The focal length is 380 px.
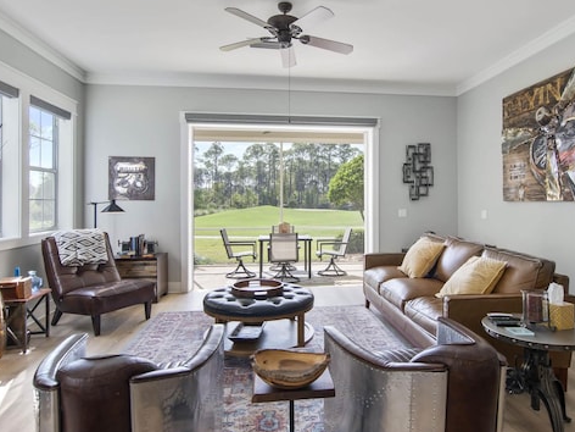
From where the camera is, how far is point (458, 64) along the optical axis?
14.9ft

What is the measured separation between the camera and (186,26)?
12.1 ft

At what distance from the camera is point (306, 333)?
3159 millimetres

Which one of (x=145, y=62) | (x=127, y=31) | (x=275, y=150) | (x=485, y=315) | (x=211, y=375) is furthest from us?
(x=275, y=150)

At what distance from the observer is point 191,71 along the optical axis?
16.4 ft

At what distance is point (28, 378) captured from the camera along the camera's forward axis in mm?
2916

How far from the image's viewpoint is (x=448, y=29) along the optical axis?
3614 mm

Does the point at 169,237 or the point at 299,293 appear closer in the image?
the point at 299,293

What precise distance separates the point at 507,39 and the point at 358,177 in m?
3.72

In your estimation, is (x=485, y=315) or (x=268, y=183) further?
(x=268, y=183)

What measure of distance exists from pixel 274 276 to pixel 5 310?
12.0 ft

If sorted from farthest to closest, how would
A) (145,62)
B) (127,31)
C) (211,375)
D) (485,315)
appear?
(145,62) → (127,31) → (485,315) → (211,375)

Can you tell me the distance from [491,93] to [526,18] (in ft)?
4.56

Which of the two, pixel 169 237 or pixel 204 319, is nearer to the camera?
pixel 204 319

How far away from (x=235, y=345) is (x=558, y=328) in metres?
2.15

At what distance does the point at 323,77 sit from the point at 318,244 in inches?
122

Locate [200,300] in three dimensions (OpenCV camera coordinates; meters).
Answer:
(-1.08, 1.06, 4.95)

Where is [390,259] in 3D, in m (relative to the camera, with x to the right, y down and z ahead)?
(1.22, 0.51, 4.45)

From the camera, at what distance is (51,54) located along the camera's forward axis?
4400mm

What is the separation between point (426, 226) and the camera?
219 inches

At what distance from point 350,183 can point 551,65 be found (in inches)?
158

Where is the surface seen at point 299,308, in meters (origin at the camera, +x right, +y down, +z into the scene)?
(0.09, 0.69, 2.93)

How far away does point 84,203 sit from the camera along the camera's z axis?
5.30m
